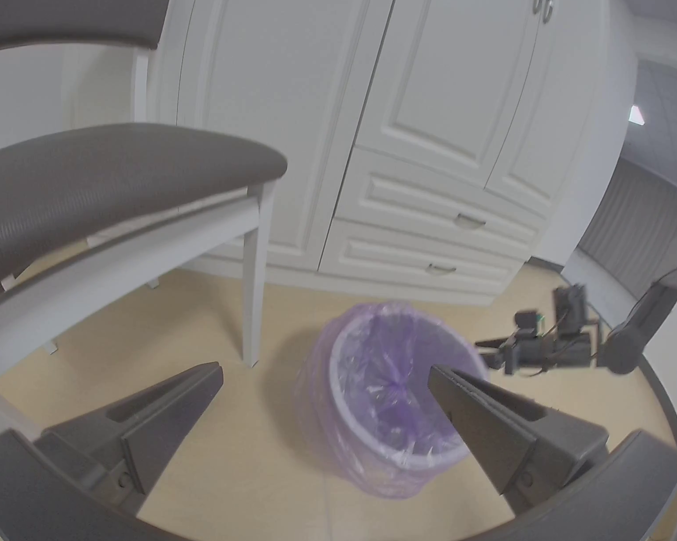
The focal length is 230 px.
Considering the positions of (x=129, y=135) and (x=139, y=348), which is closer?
(x=129, y=135)

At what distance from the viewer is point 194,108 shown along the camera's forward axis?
359mm

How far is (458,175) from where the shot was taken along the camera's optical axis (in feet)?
1.742

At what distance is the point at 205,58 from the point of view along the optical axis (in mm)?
299

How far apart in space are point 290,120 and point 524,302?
1384mm

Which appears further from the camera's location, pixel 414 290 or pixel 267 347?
pixel 414 290

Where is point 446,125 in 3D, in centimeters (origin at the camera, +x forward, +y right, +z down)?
(45.3, 26.1, -33.7)

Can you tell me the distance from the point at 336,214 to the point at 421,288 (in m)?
0.418

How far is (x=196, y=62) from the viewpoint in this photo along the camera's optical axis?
30.0 centimetres

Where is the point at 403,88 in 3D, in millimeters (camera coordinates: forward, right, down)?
(395, 147, -387)

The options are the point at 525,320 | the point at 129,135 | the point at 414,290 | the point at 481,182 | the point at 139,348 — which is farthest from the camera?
the point at 414,290

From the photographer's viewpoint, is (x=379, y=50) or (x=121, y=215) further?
(x=379, y=50)

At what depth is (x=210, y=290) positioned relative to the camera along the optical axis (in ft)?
1.957

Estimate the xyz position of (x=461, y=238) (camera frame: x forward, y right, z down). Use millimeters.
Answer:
(651, 376, -95)

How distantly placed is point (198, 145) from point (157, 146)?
4.0 cm

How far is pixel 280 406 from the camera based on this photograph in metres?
0.415

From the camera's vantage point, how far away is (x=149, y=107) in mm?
331

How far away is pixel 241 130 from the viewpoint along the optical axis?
0.409 m

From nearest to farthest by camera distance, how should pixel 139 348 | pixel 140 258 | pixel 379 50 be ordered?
pixel 140 258, pixel 379 50, pixel 139 348

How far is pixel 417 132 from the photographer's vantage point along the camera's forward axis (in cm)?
46.0

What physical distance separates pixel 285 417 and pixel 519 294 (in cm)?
135.1

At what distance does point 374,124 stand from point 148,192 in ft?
1.550

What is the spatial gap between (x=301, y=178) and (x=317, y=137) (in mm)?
100
